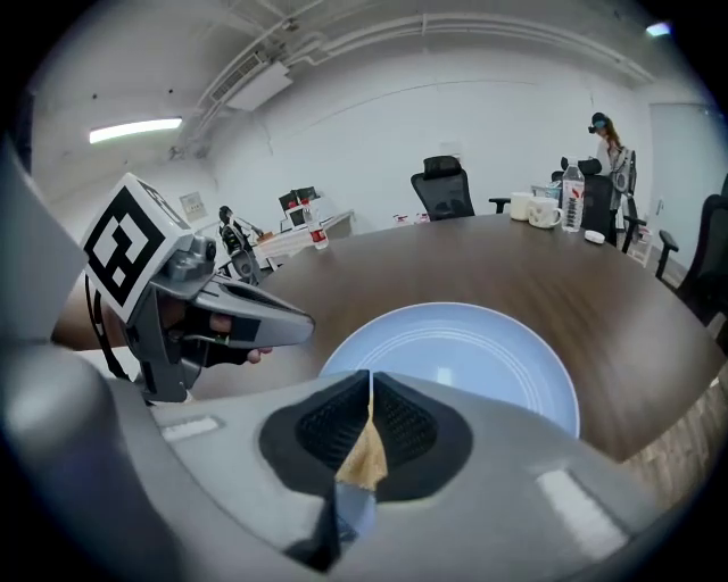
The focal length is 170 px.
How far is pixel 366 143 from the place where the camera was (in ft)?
7.38

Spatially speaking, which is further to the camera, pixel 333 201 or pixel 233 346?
pixel 333 201

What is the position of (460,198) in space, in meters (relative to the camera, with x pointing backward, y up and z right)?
(-1.422, 0.833, 0.896)

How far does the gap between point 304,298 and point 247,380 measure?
0.23 metres

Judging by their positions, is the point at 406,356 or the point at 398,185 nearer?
the point at 406,356

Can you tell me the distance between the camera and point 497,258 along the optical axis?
1.132 ft

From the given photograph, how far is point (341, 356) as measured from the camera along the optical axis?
208 mm

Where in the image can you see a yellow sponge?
[365,456]

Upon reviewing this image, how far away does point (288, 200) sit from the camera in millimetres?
2322

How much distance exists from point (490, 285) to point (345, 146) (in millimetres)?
3097

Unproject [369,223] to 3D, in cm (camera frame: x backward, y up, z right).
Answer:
(-282.3, 106.0, 5.9)

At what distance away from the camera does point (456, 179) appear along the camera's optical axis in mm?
1384

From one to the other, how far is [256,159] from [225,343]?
4224mm

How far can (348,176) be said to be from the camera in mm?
2558

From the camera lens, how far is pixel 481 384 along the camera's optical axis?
0.15 meters

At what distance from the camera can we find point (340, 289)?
0.42m

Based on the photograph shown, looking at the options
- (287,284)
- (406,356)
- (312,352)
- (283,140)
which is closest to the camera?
(406,356)

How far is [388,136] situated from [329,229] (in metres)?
1.71
